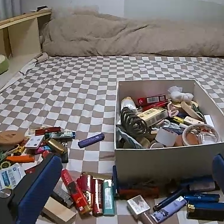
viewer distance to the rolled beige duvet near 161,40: 107 centimeters.
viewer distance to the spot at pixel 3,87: 73 centimeters.
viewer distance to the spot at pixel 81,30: 107 centimeters.
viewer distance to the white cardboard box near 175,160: 32 centimeters.
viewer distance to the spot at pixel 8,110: 60 centimeters.
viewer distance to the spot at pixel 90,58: 108 centimeters.
